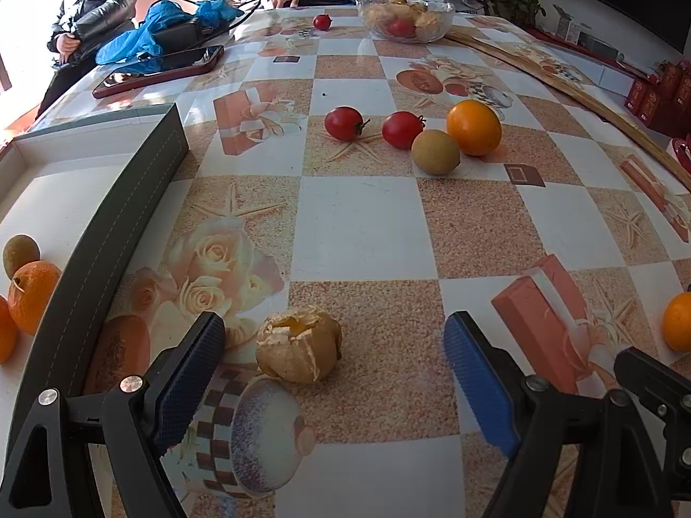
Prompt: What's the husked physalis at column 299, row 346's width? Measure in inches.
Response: Close to 1.0in.

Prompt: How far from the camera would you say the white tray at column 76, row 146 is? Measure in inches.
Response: About 7.5in.

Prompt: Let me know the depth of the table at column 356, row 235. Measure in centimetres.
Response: Roughly 14.9cm from the viewpoint.

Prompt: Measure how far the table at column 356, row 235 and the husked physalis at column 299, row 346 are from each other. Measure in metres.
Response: Roughly 0.070m.

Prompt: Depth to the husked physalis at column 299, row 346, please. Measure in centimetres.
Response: The depth is 9.0cm.

